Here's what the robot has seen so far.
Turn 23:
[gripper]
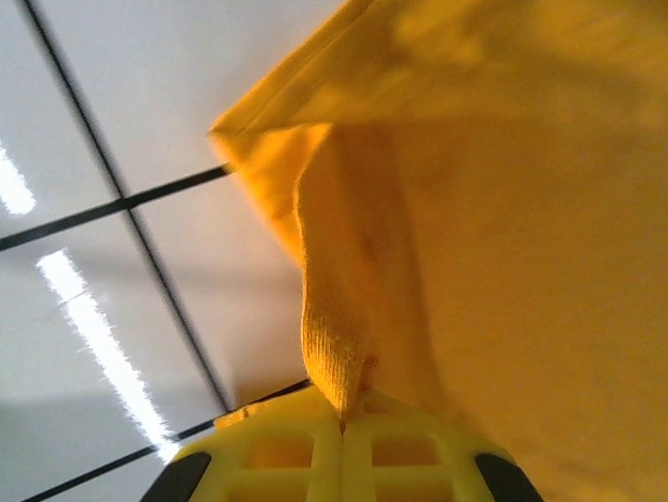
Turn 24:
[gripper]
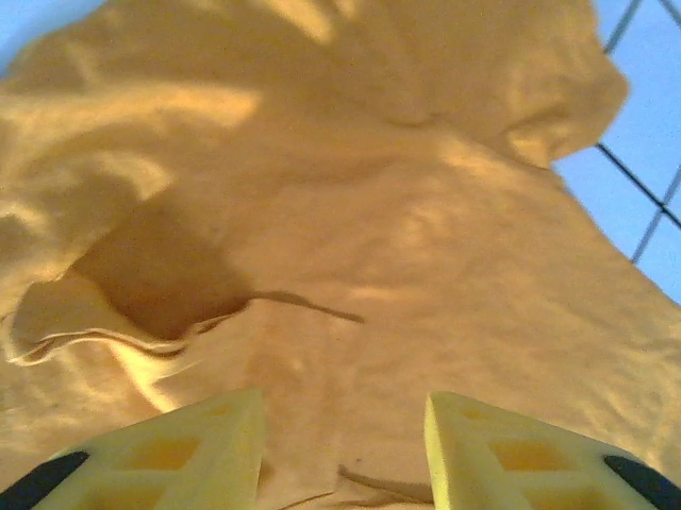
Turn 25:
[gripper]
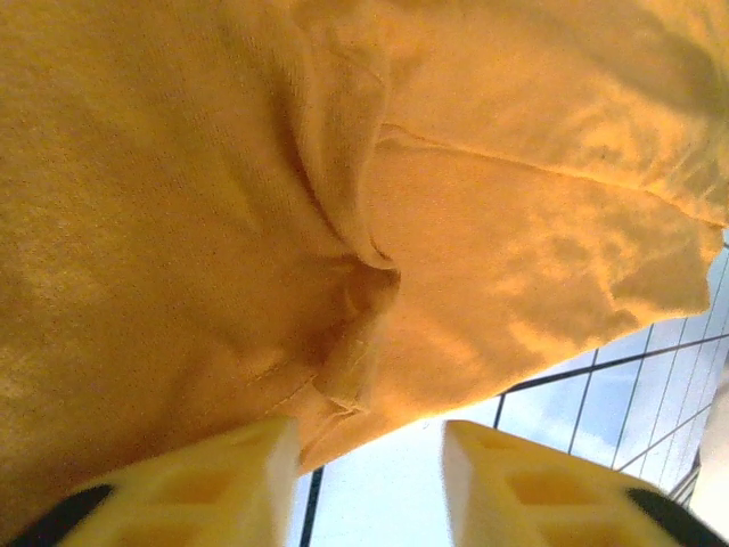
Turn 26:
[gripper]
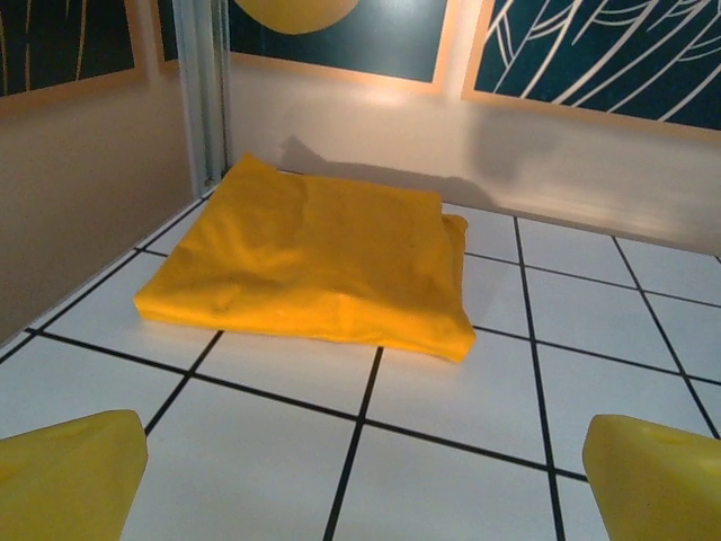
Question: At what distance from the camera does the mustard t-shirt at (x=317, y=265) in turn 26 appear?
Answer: Estimated at 0.297 metres.

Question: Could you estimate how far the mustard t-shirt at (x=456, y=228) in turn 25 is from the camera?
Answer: Depth: 0.140 metres.

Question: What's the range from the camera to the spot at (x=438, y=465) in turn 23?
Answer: Looks like 0.063 metres.

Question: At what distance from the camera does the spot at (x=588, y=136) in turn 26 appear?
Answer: 0.428 metres or so.

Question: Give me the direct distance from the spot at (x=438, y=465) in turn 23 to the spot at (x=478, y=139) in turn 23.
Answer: Straight line: 0.138 metres.

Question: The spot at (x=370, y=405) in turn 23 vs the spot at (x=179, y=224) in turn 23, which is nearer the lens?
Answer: Closer: the spot at (x=370, y=405) in turn 23

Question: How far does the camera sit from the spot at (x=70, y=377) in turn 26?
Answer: It's 0.240 metres away.

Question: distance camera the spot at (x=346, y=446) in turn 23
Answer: Approximately 0.065 metres.

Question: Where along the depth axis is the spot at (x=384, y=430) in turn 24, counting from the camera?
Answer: It's 0.226 metres away.

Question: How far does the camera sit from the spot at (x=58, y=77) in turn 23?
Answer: About 0.127 metres.

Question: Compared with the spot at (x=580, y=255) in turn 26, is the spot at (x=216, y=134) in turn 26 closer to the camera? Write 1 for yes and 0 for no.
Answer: 0

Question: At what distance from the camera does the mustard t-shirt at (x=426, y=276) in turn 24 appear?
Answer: Its depth is about 0.225 metres.

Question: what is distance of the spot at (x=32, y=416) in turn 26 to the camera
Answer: 0.218 metres or so.

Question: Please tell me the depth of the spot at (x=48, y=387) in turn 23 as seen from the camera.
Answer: 0.155 metres or so.

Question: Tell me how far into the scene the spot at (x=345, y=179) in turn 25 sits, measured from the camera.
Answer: Close to 0.107 metres.

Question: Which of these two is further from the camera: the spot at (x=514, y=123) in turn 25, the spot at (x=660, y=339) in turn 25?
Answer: The spot at (x=660, y=339) in turn 25 is deeper.

